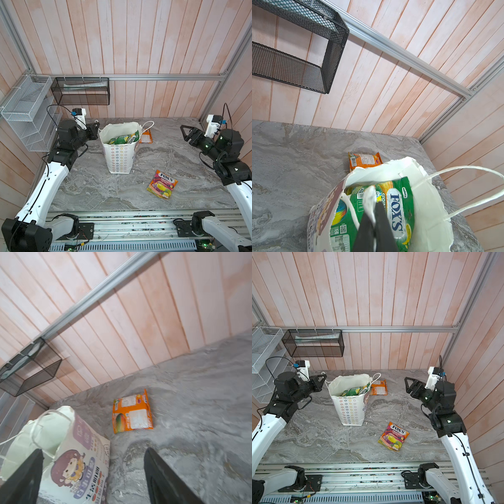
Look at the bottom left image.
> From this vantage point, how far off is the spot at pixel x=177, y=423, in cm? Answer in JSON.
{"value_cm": 46.7}
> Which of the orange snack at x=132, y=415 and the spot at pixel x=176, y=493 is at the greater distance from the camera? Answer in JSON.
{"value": "orange snack at x=132, y=415"}
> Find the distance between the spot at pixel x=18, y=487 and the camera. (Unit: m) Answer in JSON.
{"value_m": 0.056}
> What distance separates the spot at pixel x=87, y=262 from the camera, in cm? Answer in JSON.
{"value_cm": 41.1}
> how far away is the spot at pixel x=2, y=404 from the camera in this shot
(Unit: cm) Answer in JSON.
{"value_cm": 64.1}
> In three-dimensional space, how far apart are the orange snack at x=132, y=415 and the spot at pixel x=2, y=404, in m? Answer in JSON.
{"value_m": 0.695}
